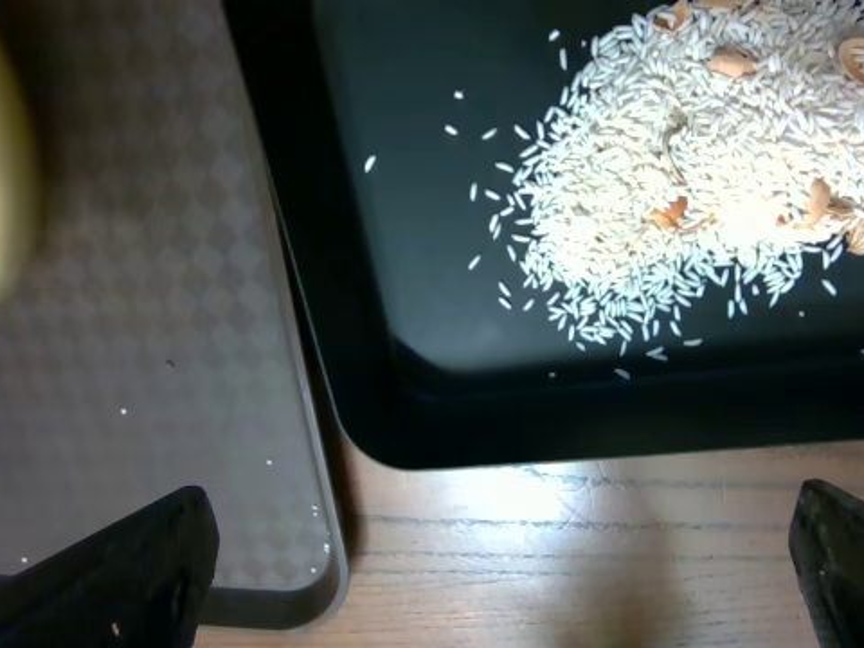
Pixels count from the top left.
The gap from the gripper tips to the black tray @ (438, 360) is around 15.0 centimeters.
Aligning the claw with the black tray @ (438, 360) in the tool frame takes 2.3 centimeters to the left and 4.4 centimeters down.
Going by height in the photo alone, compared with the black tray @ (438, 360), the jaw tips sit lower.
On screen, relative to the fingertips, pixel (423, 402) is higher.
